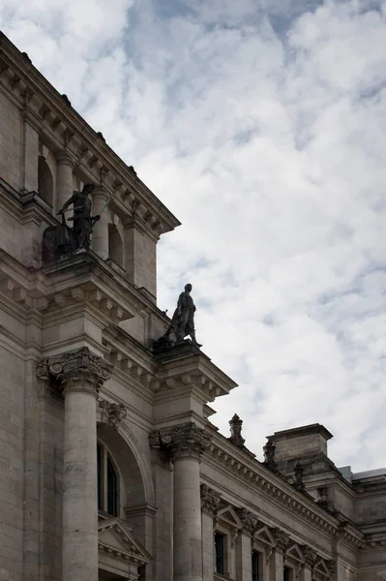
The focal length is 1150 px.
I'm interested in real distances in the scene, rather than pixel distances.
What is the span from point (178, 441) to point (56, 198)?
8.06 metres

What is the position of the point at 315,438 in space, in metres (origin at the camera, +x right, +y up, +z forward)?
(6.24, -7.49, 58.25)

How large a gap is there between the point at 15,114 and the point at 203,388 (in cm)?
986

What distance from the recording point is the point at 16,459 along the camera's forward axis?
2819 centimetres

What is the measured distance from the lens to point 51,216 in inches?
1253

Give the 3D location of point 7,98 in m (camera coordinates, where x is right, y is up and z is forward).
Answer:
(-5.24, 5.42, 32.34)

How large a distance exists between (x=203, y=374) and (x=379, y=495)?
26.1 m

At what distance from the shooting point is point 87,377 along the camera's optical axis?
28.8 meters

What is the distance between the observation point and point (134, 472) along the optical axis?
33719 mm

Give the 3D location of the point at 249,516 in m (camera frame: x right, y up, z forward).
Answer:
(2.13, -8.56, 43.47)

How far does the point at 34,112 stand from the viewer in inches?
1314

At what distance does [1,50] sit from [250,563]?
21.7 m

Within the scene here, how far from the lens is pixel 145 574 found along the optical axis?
108 ft

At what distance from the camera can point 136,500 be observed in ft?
110

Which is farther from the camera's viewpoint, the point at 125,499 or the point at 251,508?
the point at 251,508

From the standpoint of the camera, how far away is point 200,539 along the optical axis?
110ft

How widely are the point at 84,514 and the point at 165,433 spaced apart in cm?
750

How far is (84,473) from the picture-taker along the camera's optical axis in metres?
27.6

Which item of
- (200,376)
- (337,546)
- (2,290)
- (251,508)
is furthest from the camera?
(337,546)

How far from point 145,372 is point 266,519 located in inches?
542

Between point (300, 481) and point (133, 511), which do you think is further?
point (300, 481)

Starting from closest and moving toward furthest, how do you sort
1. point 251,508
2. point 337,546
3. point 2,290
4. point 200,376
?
1. point 2,290
2. point 200,376
3. point 251,508
4. point 337,546
